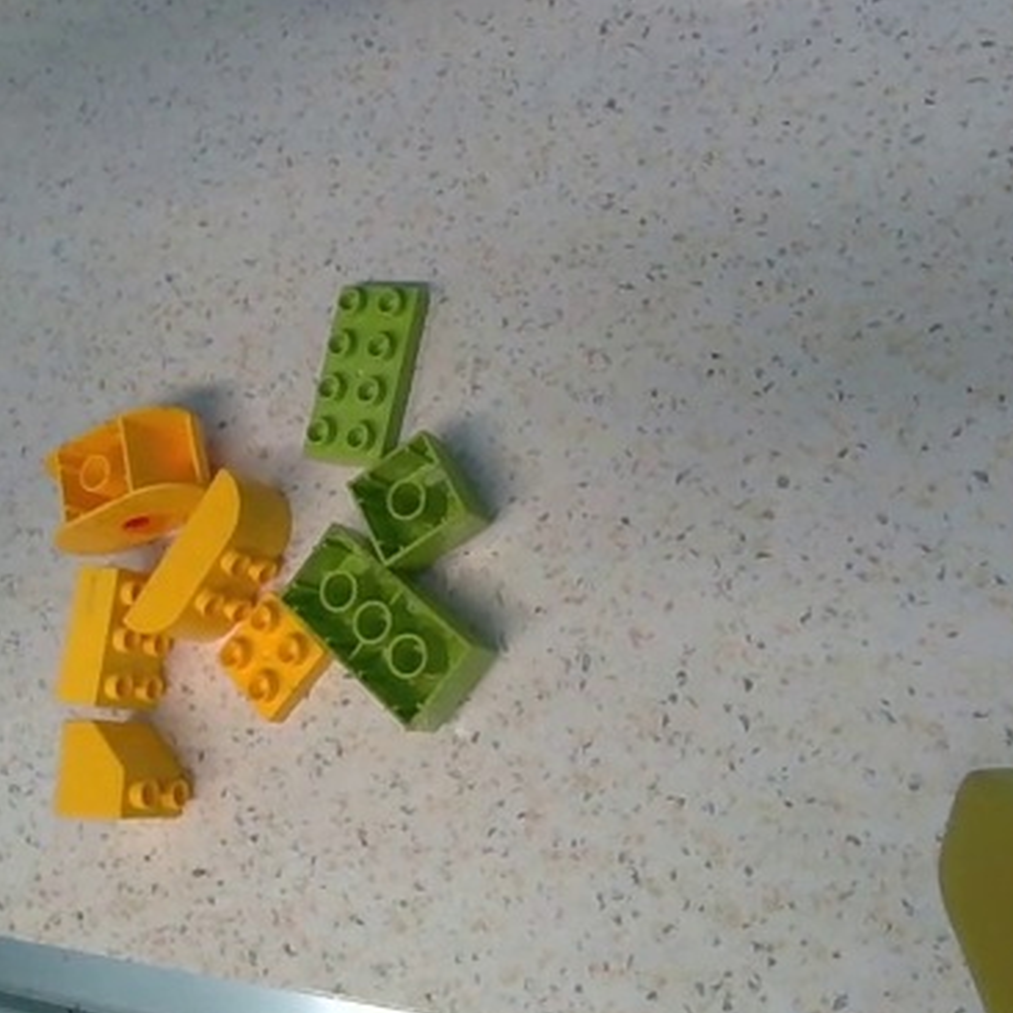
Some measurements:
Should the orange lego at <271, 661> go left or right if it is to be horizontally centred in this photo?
right
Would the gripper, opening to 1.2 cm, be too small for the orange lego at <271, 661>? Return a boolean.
true
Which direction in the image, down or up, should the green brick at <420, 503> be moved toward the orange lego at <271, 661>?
down
